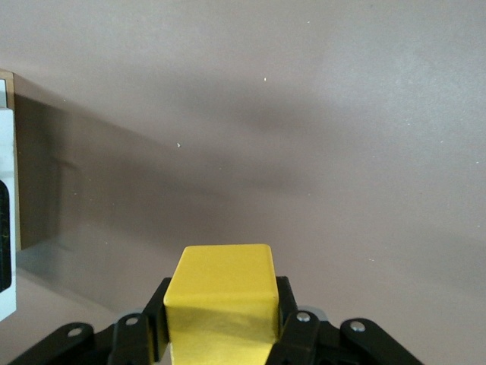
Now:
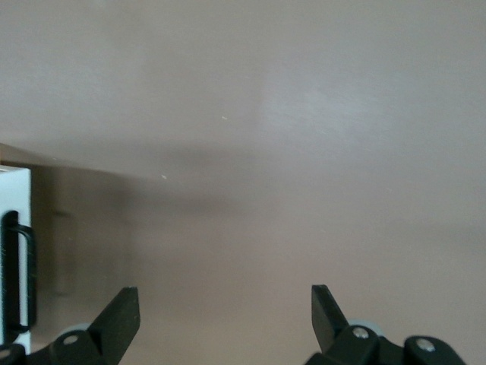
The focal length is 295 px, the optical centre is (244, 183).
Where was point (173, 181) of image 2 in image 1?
[189, 151]
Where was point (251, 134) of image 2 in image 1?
[298, 107]
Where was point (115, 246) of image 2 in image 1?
[118, 212]
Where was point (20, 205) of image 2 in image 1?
[0, 152]
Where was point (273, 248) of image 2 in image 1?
[299, 261]
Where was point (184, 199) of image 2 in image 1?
[199, 177]
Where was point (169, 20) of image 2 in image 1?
out of view
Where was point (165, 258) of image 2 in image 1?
[170, 240]
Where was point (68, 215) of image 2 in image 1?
[75, 167]
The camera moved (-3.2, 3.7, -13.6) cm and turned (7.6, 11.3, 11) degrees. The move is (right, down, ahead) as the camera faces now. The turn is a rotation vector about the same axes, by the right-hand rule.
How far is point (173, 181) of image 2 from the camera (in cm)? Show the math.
Match in image 1: (189, 151)
Lens distortion: small
With the camera's turn undone = (189, 151) rotated by (-7.6, -11.3, -11) degrees = (125, 207)
Shift in x = 125 - 173 = -48 px
Pixels from centre = 125 - 244 = -119 px
Depth = (focal length * move right - pixels from centre * move ahead) / shift = (295 * (-3.2) - (-119) * (-13.6)) / (-48) = (-944 - 1618.4) / (-48) = -2562.4 / (-48) = 53.4 cm
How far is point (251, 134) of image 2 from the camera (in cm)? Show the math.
Match in image 1: (298, 107)
Lens distortion: small
With the camera's turn undone = (298, 107) rotated by (-7.6, -11.3, -11) degrees = (228, 145)
Shift in x = 228 - 251 = -23 px
Pixels from centre = 228 - 244 = -16 px
Depth = (focal length * move right - pixels from centre * move ahead) / shift = (295 * (-3.2) - (-16) * (-13.6)) / (-23) = (-944 - 217.6) / (-23) = -1161.6 / (-23) = 50.5 cm
